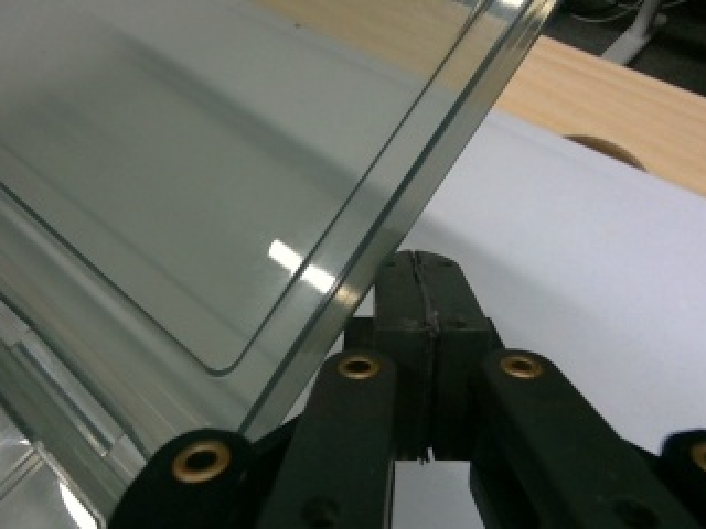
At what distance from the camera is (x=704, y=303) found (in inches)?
5.36

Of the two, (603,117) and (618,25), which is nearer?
(603,117)

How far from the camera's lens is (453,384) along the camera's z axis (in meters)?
0.076

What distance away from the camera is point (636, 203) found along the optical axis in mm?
157

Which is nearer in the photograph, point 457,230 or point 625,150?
point 457,230

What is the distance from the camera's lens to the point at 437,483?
0.114m

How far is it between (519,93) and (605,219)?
0.102 meters

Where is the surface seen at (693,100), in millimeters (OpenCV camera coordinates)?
(164, -79, 223)

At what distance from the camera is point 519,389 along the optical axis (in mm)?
65

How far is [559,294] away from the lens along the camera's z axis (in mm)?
141

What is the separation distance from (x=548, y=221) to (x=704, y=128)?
0.402ft

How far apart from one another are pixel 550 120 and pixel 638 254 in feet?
0.319

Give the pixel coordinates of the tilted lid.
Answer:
(179,188)

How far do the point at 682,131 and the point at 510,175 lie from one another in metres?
0.109

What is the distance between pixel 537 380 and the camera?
0.218 ft

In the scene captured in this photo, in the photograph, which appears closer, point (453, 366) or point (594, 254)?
point (453, 366)

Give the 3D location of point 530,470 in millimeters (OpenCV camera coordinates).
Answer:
(20, 24, 54)

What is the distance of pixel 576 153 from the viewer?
17.1cm
